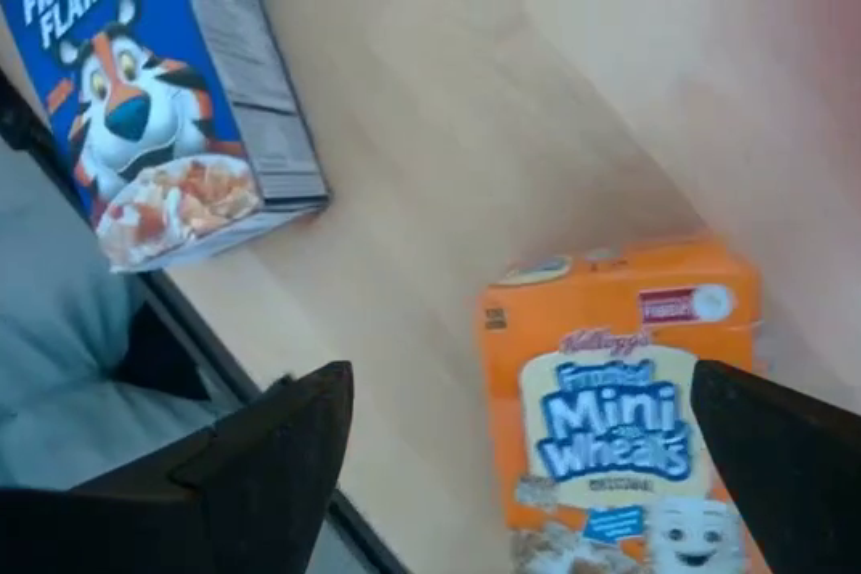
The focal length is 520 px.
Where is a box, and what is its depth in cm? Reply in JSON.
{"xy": [156, 71], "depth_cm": 16.8}
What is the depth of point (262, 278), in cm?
20.7
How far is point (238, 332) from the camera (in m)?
0.216
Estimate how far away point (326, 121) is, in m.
0.183
